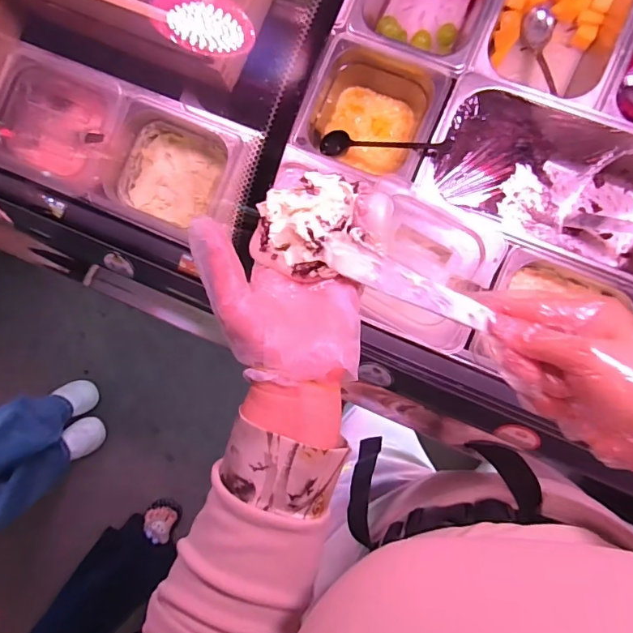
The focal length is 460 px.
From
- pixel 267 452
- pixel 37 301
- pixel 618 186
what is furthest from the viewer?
pixel 37 301

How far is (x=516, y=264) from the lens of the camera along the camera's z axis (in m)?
0.56

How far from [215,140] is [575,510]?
57.0cm

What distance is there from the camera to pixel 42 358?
142.5cm

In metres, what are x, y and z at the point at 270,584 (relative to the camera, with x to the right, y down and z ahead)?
(-0.031, 0.175, 0.312)

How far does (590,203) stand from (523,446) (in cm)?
35.1

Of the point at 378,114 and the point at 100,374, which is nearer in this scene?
the point at 378,114

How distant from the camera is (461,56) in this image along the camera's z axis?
0.56 metres

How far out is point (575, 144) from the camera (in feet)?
1.83

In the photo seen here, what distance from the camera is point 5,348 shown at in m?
1.41

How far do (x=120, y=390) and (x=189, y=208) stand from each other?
3.344ft

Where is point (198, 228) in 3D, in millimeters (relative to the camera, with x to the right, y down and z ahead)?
(-82, -62, 311)

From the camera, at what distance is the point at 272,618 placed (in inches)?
12.31

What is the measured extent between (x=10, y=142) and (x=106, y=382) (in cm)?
98.9

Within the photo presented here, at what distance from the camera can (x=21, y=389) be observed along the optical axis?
1399 mm

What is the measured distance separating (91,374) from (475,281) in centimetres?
128.8

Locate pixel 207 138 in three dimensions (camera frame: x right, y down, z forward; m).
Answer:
(-0.150, -0.244, 0.602)

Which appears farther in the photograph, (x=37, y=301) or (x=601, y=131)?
(x=37, y=301)

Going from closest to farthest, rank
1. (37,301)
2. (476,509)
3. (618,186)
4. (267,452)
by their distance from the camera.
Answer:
1. (267,452)
2. (476,509)
3. (618,186)
4. (37,301)

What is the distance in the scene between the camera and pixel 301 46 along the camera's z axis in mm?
417

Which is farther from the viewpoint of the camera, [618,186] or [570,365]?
[618,186]

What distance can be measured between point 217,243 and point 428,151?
355 millimetres

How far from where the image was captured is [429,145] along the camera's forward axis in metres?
0.56
